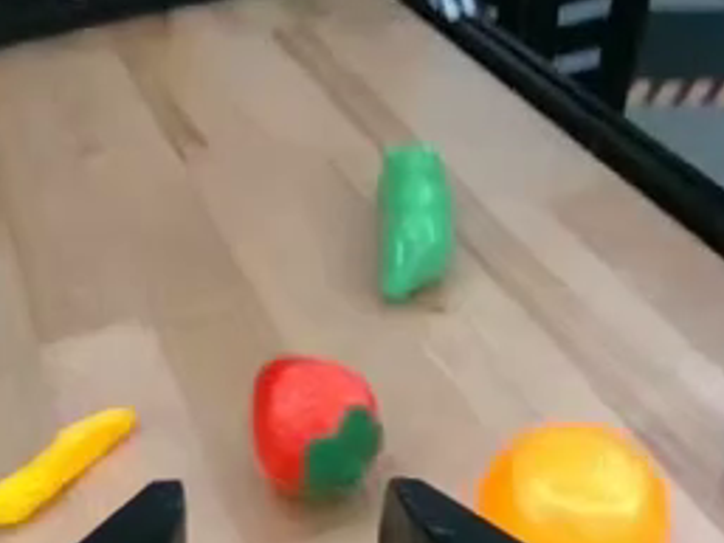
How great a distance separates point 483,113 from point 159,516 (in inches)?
17.11

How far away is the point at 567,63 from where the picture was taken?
2.530 feet

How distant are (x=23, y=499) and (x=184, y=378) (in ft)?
0.27

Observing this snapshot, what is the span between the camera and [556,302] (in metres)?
0.38

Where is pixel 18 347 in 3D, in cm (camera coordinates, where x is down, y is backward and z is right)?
(3.1, -35.7, -14.1)

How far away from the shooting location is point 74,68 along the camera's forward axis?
0.55 meters

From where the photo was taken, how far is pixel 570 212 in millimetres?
432

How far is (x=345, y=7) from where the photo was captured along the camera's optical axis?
613 millimetres

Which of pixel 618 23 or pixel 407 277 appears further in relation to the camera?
pixel 618 23

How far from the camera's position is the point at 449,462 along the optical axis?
31.4cm

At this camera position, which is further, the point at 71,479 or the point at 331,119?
the point at 331,119

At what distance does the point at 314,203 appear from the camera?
0.43 meters

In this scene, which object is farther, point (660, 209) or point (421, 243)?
point (660, 209)

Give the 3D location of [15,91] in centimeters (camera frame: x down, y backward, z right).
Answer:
(-10.9, -53.2, -20.8)

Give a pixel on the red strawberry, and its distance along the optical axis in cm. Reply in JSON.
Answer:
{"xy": [311, 423], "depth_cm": 27.6}

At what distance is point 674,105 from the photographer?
209.4 cm

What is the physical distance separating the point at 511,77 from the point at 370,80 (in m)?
0.08

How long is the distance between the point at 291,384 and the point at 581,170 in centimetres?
23.0
